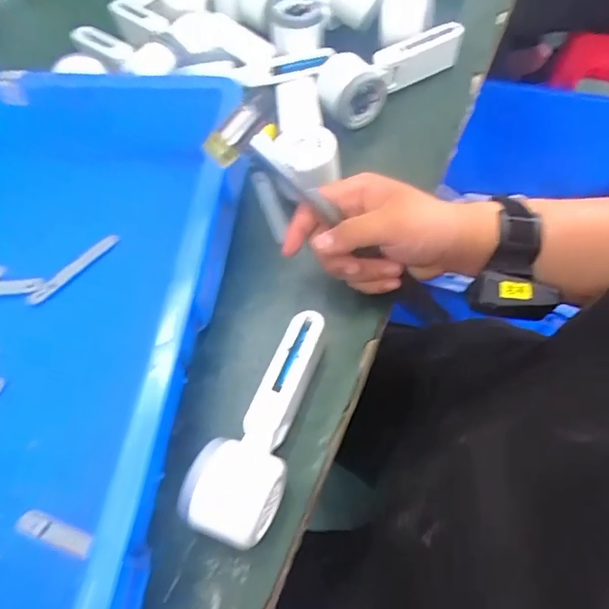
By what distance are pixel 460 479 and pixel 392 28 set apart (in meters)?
0.498

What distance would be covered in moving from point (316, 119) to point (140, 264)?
0.222 m

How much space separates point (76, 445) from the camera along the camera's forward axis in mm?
391

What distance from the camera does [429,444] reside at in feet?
1.384

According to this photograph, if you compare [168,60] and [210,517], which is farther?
[168,60]

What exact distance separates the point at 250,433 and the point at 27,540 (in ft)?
0.597

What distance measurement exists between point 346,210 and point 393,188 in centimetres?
4.0

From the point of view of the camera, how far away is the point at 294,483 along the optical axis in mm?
374

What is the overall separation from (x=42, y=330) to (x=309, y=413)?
0.246 meters

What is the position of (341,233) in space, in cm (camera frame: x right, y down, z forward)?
(2.8, -5.3, 36.5)

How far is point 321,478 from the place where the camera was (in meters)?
0.371

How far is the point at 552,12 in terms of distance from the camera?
2.915ft

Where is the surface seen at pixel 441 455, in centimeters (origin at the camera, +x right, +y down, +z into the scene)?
(10.9, 12.0, 38.8)

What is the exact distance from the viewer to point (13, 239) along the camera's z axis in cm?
52.1

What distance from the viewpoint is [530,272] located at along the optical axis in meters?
0.390

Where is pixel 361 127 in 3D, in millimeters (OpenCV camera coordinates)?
(61, -188, 518)

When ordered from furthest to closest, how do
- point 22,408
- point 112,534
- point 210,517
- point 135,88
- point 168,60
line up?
point 168,60 → point 135,88 → point 22,408 → point 112,534 → point 210,517

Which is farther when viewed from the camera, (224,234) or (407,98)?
(407,98)

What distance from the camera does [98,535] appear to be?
13.89 inches

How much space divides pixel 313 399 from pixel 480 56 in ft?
1.502

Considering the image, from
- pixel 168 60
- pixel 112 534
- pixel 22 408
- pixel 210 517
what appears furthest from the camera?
pixel 168 60

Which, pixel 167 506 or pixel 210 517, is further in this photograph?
pixel 167 506

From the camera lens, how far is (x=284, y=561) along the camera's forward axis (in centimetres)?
34.3
